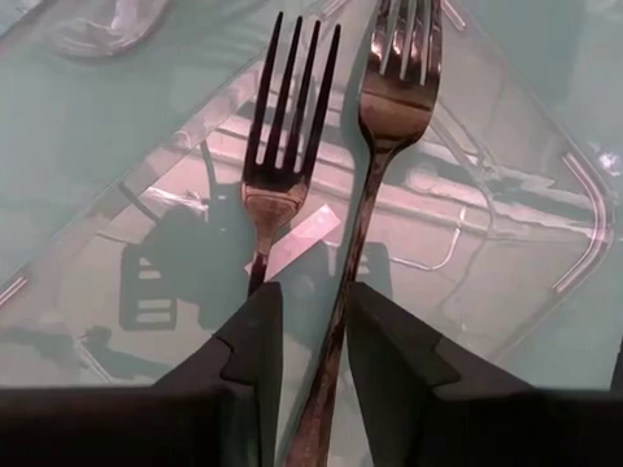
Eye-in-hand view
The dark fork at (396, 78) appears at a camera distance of 6in.
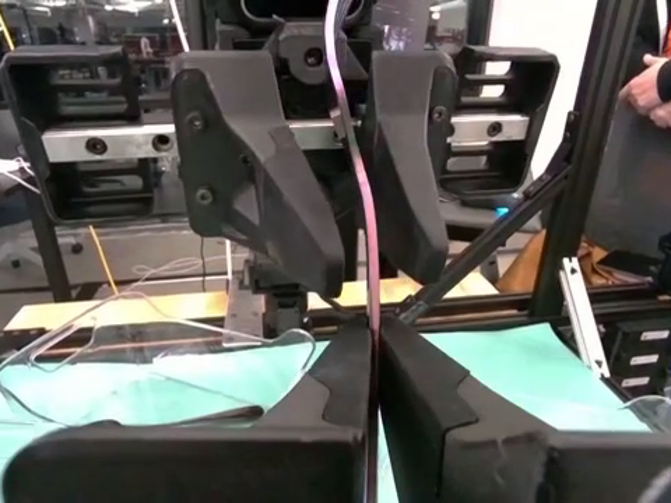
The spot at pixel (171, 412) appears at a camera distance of 19in.
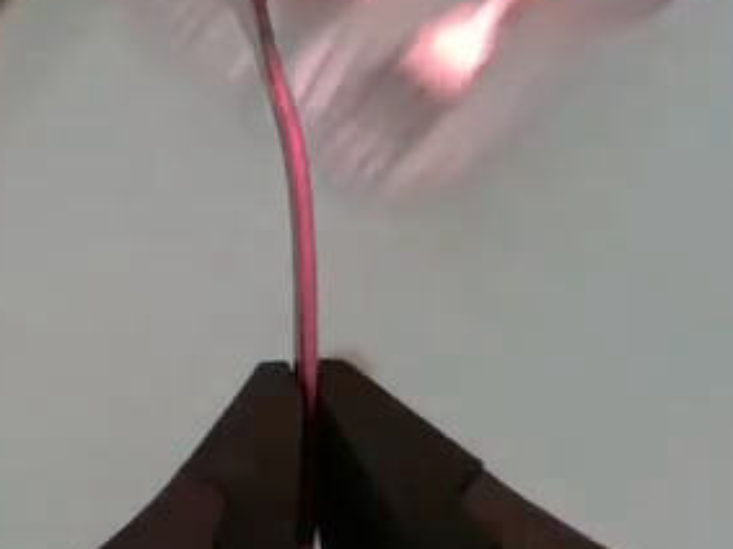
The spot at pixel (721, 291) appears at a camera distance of 11in.
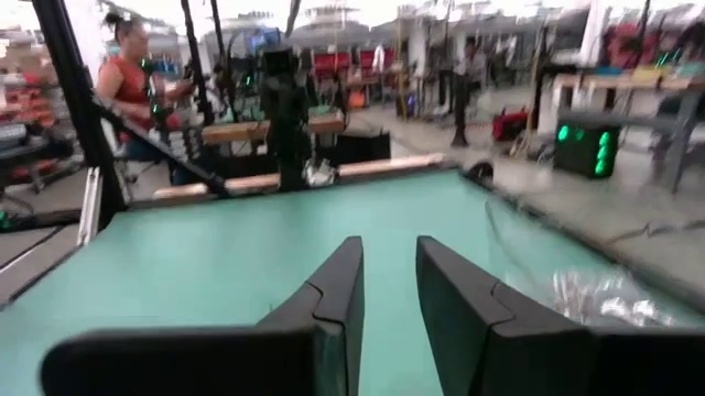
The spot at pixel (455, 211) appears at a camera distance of 24in.
